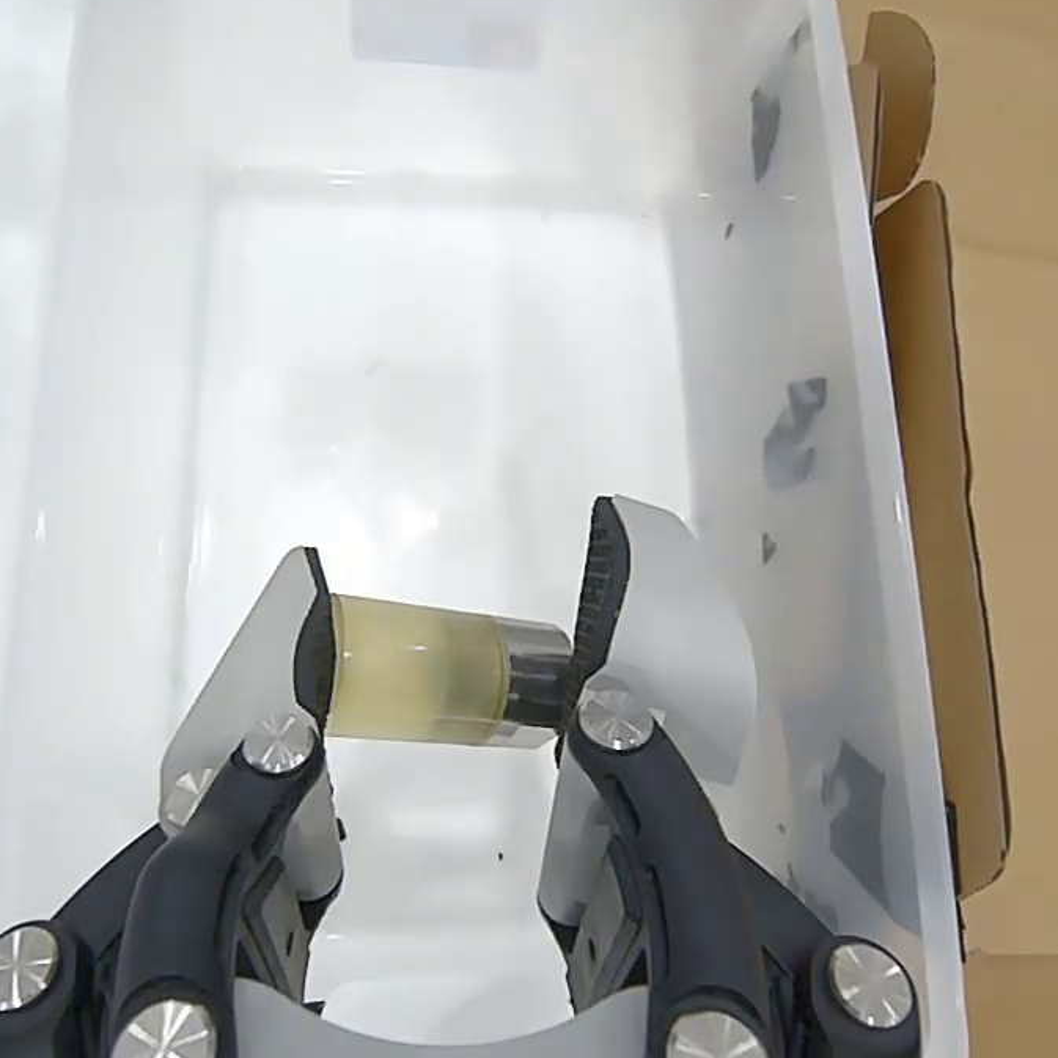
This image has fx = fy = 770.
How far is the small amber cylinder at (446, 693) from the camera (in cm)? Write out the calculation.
Physical size ≈ 2.2 cm
Edges: (444, 742), (452, 611)
Size in pixels = √((452 − 444)² + (742 − 611)²) = 131 px
Depth = focal length × physical size ÷ size in pixels = 770 × 2.2 ÷ 131 = 12.9 cm
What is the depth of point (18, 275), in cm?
27.1
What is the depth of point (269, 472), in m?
0.261
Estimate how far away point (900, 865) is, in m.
0.163
